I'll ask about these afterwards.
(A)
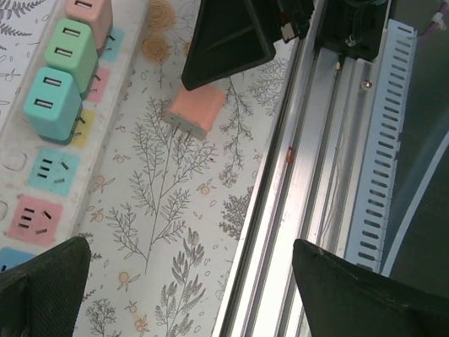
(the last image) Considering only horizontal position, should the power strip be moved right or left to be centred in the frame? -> Right
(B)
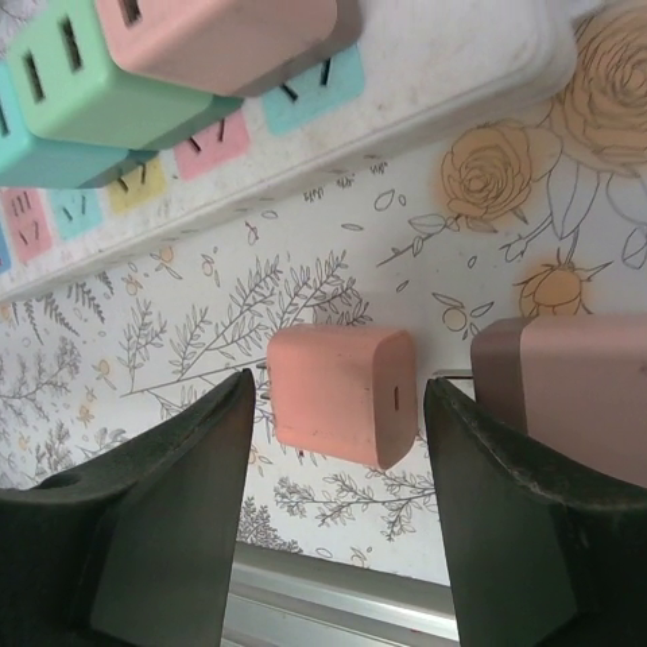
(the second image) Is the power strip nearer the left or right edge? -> Right
